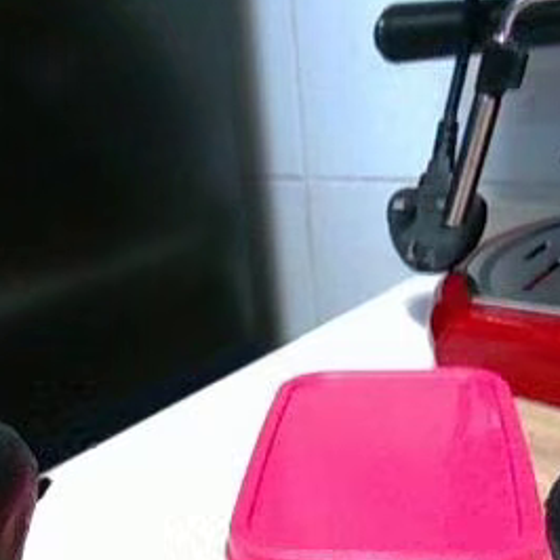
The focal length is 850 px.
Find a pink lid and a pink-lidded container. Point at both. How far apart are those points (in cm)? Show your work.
Pink lid: pixel (388, 489), depth ≈ 18.1 cm
Pink-lidded container: pixel (388, 552), depth ≈ 16.1 cm
Gap in the image plane ≈ 1.1 cm
Depth gap = 18.1 − 16.1 = 2.0 cm
Total distance = √(gap in the image plane² + depth gap²) = √(1.1² + 2.0²) = 2.3 cm
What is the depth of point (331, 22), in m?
0.589
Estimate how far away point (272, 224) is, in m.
0.664
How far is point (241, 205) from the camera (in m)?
0.617
